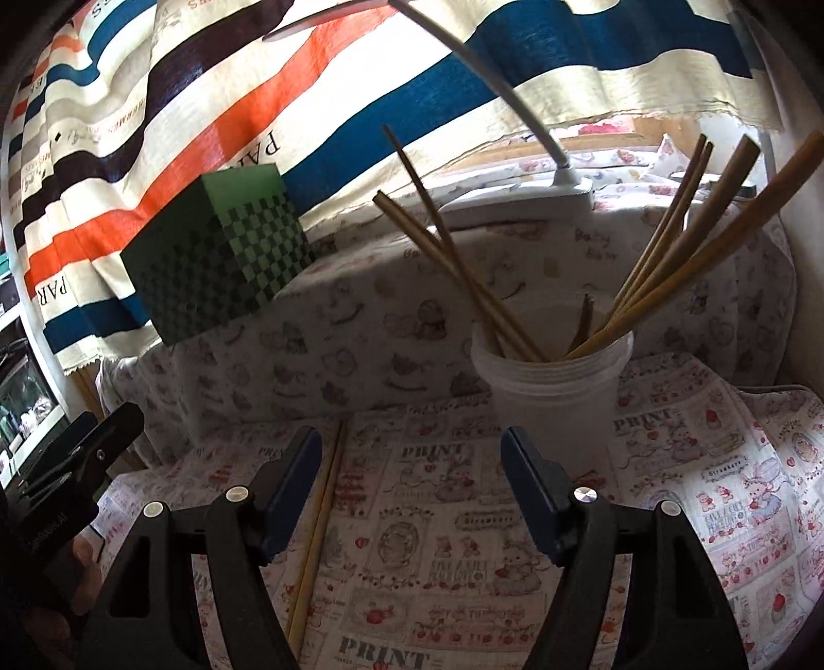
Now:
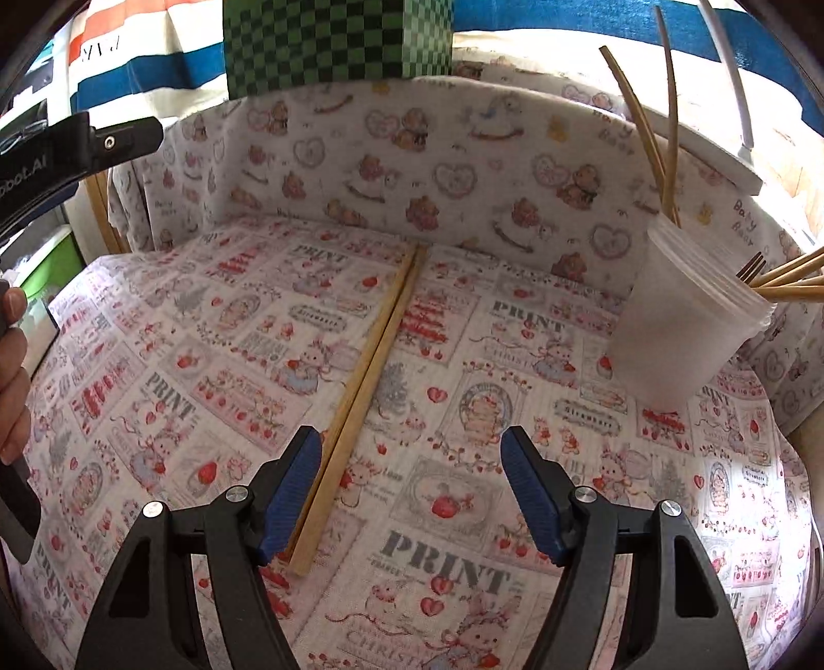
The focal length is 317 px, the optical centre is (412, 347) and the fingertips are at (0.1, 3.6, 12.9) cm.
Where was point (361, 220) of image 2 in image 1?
[298, 413]
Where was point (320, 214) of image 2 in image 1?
[269, 415]
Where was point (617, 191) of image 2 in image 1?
[460, 306]
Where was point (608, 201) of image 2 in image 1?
[458, 318]
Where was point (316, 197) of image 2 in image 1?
[260, 404]
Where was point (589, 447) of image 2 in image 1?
[490, 545]
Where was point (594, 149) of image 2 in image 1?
[422, 286]
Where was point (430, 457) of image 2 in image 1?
[361, 586]
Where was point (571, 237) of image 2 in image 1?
[448, 363]
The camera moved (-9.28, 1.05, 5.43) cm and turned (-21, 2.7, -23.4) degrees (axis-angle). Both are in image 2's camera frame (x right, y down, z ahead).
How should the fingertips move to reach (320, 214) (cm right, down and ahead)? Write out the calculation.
Same point in image 1: (269, 415)
Lens distortion: too large to triangulate
Depth: about 28.2 cm
Right of the camera: about -9.0 cm
Down from the camera: about -13.1 cm
From the fingertips = (right, down, depth) - fingertips = (-9.0, -13.1, 28.2) - (0.1, 3.6, 12.9) = (-9.1, -16.7, 15.3) cm
Would closing now pinch that exact spot? no
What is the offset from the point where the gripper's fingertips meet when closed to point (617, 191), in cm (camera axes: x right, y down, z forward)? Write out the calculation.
Same point in image 1: (460, 306)
Lens distortion: too large to triangulate
Depth: about 17.2 cm
Right of the camera: about 14.8 cm
Down from the camera: about -11.3 cm
From the fingertips = (right, down, depth) - fingertips = (14.8, -11.3, 17.2) - (0.1, 3.6, 12.9) = (14.7, -14.9, 4.3) cm
Would closing now pinch that exact spot? no
